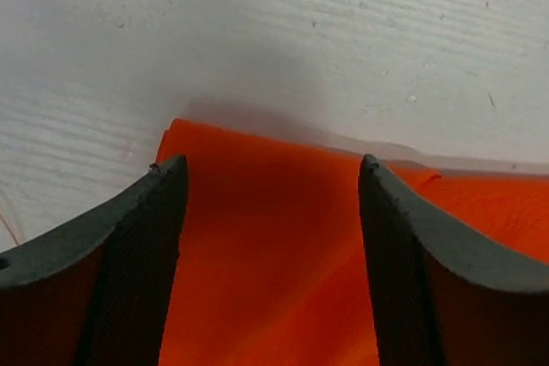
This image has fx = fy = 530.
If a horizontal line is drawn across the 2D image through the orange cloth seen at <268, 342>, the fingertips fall above it.
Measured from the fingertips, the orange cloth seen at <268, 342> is 6.2 cm away.
